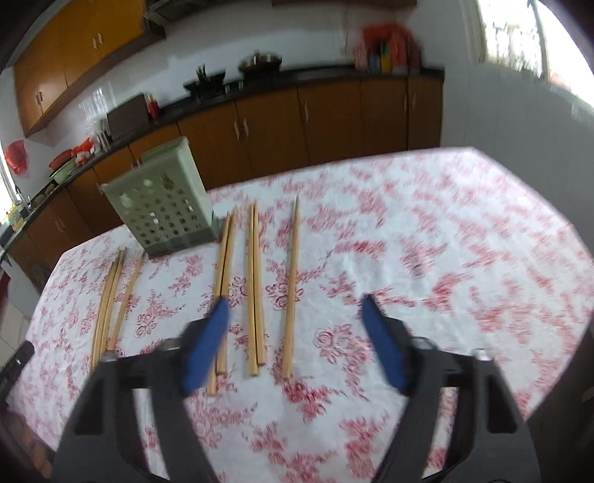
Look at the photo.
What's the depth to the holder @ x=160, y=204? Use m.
0.257 m

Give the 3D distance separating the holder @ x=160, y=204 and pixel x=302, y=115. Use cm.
124.7 cm

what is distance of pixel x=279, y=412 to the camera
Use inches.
5.6 in

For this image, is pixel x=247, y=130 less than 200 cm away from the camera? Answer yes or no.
yes

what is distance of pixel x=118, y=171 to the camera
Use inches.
45.4 in

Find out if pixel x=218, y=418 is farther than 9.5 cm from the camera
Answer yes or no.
yes

